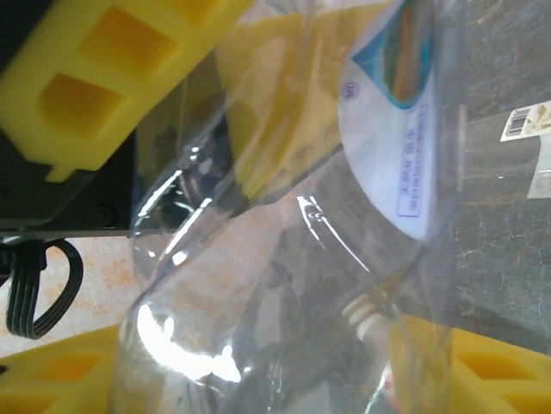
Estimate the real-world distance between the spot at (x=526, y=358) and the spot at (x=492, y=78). 15.3 inches
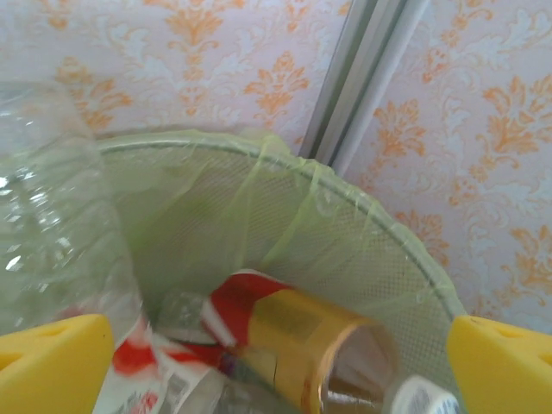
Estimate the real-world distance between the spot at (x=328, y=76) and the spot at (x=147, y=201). 7.0 inches
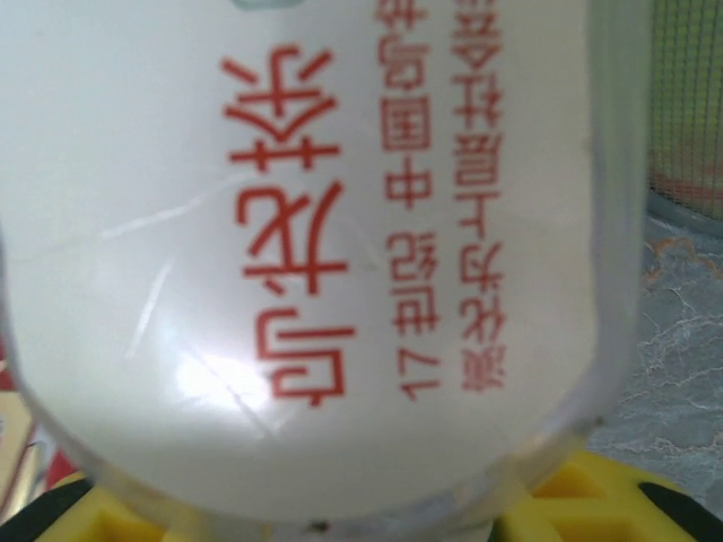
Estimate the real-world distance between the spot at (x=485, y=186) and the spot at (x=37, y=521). 2.8 inches
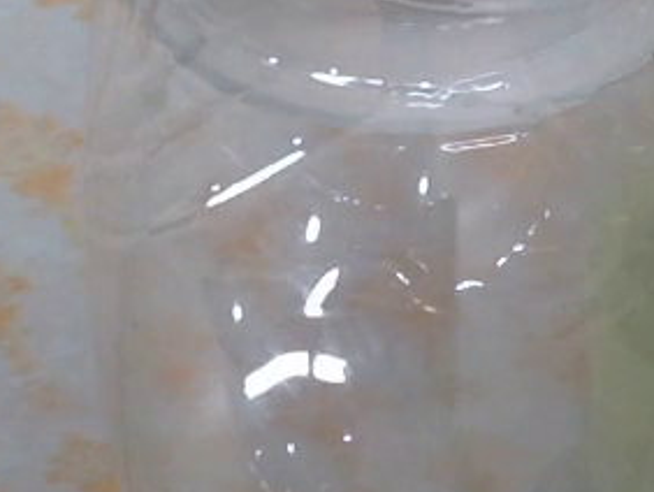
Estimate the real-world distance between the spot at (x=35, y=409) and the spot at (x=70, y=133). 6.8 inches
